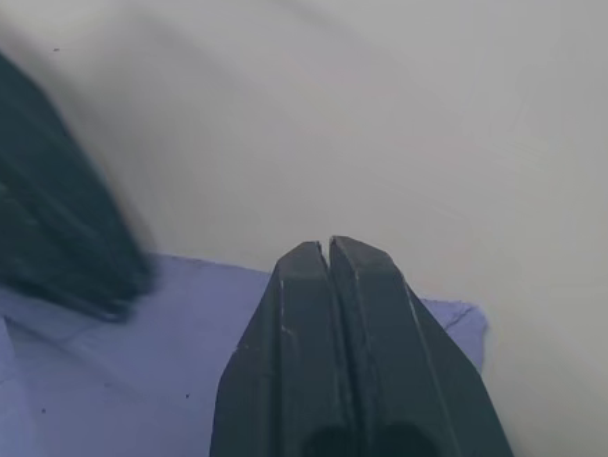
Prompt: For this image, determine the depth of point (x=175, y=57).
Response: 13.6 cm.

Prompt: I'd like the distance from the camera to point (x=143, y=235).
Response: 10.3 cm.

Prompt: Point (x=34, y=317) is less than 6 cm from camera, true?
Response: Nope.

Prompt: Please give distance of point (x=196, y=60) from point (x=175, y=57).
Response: 0.6 cm.

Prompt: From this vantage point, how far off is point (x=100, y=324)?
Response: 9.7 cm.

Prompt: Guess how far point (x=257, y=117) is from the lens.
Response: 12.3 cm.

